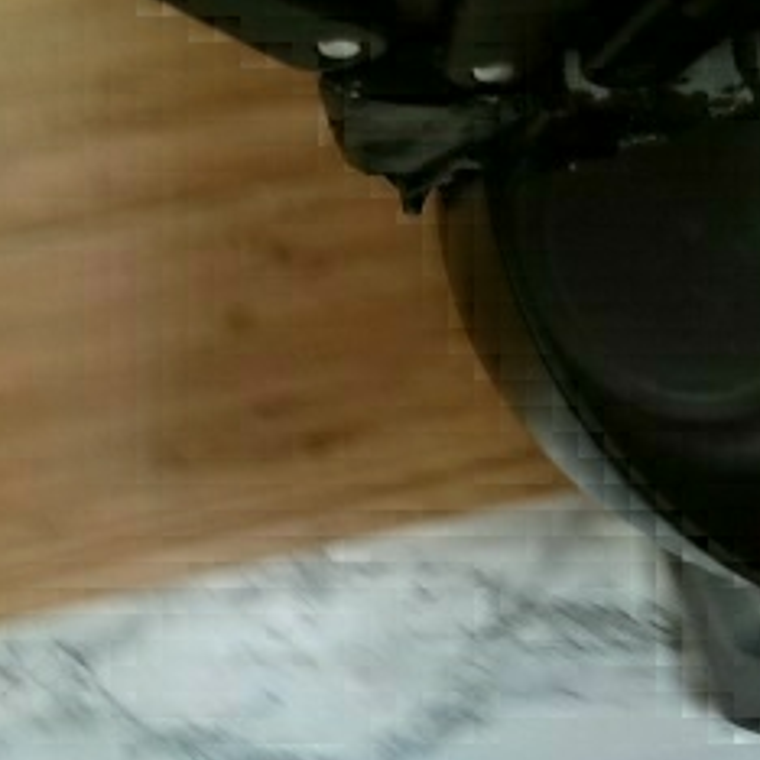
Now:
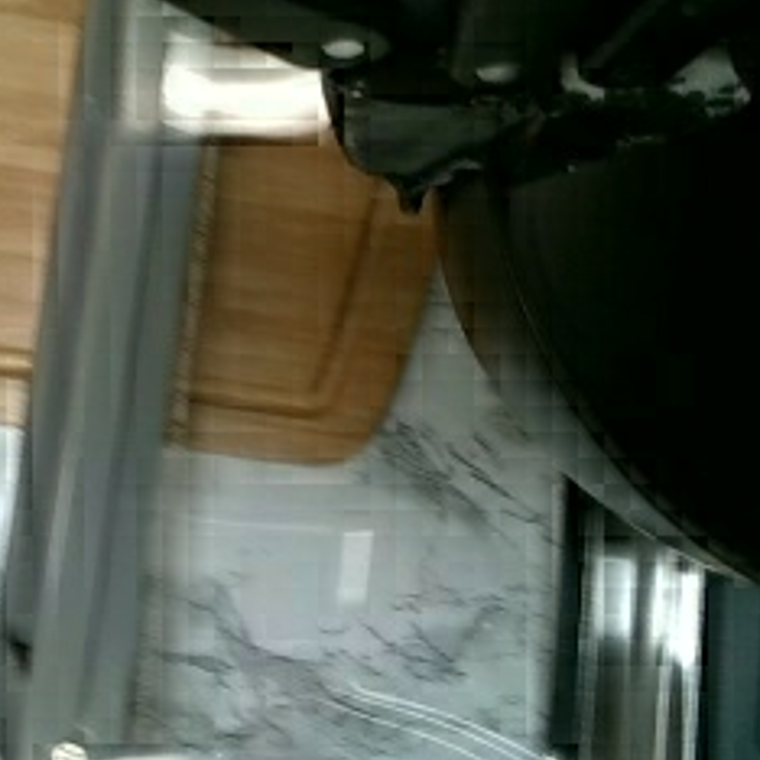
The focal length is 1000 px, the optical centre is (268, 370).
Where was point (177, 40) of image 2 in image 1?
hidden
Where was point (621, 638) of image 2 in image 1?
out of view
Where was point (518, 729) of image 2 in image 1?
out of view
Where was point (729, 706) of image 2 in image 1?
out of view
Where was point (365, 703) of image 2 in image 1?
out of view
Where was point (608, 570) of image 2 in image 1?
out of view
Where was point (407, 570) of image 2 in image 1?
out of view
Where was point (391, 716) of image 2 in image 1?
out of view
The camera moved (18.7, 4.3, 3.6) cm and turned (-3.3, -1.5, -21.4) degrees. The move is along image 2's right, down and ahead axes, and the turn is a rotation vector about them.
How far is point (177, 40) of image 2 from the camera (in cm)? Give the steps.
In image 1: hidden, so can't triangulate
Estimated depth ≈ 27.1 cm
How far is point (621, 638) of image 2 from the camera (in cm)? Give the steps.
In image 1: out of view, so can't triangulate
Estimated depth ≈ 29.4 cm
